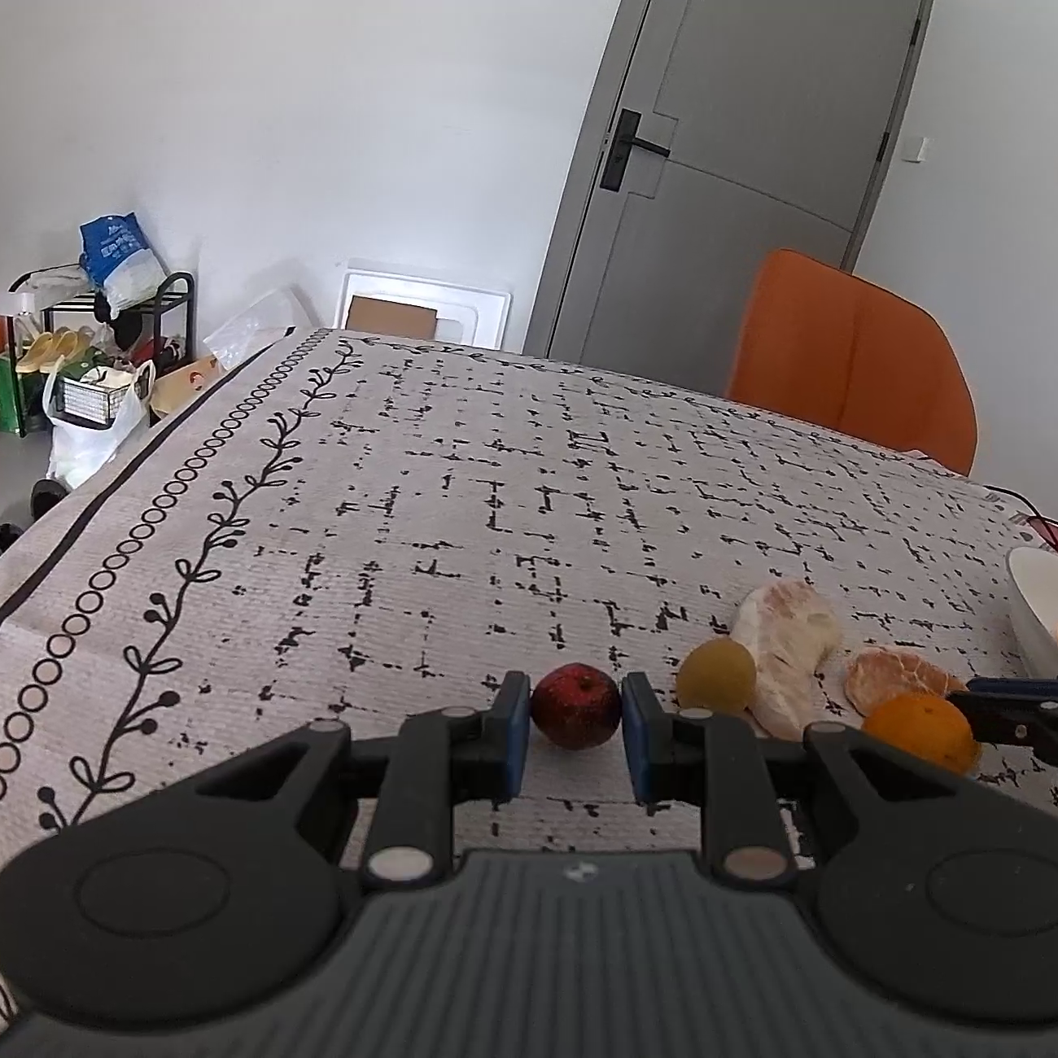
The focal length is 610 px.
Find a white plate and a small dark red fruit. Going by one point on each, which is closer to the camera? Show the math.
White plate: at (1048, 585), depth ≈ 32.7 cm
Small dark red fruit: at (578, 699), depth ≈ 14.2 cm
Compare the depths: 14.2 < 32.7
Answer: small dark red fruit
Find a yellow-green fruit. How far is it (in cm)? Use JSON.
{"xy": [718, 674], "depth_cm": 18.8}
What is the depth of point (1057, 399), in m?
0.890
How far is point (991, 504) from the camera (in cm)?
49.4
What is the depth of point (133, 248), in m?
1.180
